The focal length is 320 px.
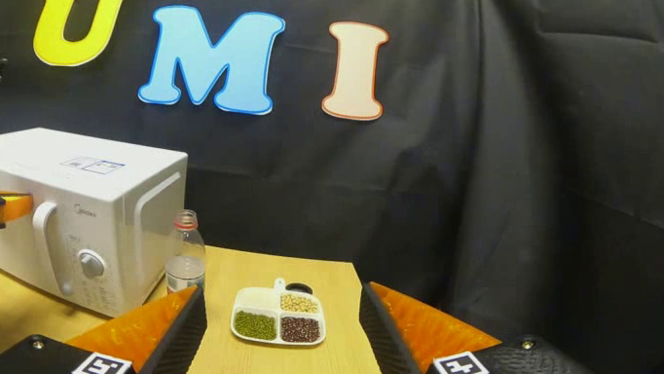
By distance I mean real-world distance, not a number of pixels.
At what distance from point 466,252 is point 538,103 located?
1.355ft

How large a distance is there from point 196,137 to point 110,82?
309mm

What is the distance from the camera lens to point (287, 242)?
0.825 meters

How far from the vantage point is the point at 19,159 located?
0.293m

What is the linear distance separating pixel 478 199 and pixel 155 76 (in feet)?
2.828

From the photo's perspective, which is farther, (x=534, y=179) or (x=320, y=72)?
(x=320, y=72)

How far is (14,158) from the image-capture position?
288 millimetres

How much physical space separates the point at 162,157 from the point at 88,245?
249 mm

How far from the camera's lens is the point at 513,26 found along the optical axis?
1.933 feet

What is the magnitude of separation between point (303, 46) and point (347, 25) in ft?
0.454

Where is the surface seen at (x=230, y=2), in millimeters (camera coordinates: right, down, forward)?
(-248, -544, 649)

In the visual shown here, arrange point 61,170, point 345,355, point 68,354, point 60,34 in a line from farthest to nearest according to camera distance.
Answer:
point 60,34 > point 345,355 > point 61,170 > point 68,354

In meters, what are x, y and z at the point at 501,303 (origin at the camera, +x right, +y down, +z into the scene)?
(0.398, 0.305, 0.599)

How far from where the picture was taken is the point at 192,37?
65.3 cm

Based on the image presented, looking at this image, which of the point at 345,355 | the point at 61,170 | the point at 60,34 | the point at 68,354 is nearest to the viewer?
the point at 68,354

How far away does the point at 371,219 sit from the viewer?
0.841m

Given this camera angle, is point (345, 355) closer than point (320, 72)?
Yes

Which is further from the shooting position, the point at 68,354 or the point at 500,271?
the point at 500,271

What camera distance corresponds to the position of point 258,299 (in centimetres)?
51.3

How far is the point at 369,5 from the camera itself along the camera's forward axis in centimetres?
72.1

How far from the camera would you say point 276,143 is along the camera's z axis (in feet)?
2.496

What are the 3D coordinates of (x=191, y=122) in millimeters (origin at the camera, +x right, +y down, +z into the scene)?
(-350, -182, 710)

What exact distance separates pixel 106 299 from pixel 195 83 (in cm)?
60.2
